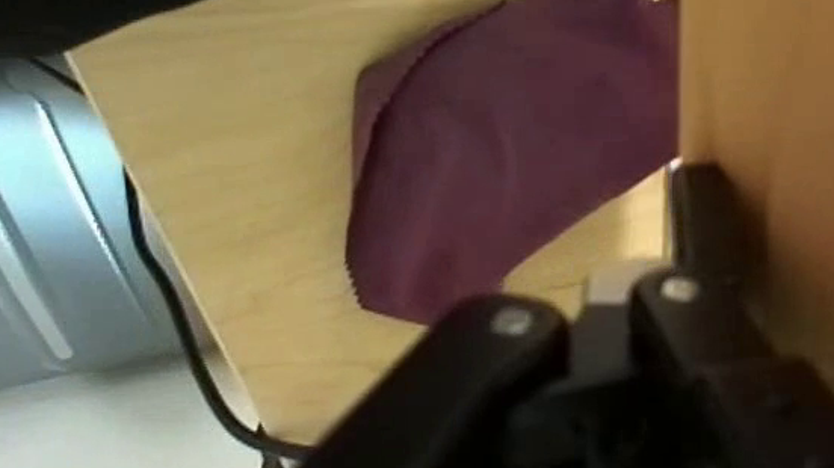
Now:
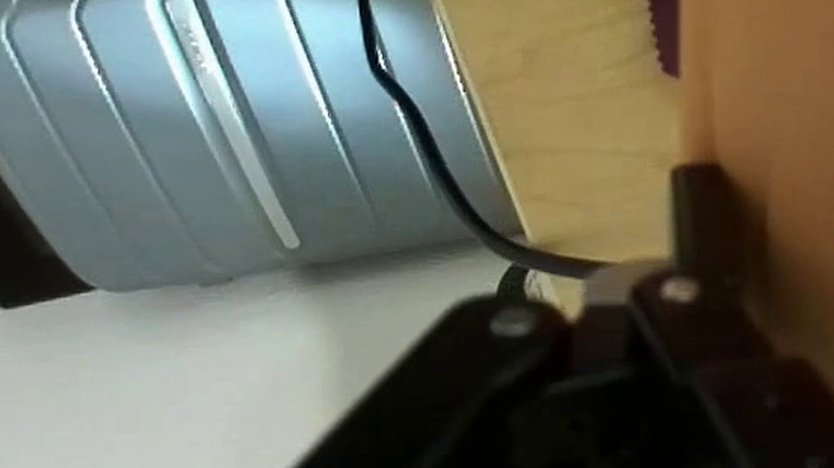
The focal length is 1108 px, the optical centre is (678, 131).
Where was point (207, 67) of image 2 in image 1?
out of view
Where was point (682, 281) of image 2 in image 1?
on the gripper
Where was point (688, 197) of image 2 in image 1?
on the gripper
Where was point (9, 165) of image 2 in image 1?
out of view
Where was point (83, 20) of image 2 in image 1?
out of view
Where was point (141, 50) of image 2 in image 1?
out of view
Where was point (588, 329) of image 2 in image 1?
on the gripper
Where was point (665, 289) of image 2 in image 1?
on the gripper
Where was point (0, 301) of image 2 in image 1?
out of view
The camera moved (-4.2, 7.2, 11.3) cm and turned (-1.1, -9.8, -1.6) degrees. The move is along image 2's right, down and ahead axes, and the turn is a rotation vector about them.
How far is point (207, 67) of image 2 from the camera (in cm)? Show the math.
Match in image 1: out of view, so can't triangulate
Depth by eye ≈ 91.3 cm
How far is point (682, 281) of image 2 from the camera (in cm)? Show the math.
Match in image 1: it moves with the camera, so can't triangulate
Depth by eye ≈ 12.7 cm
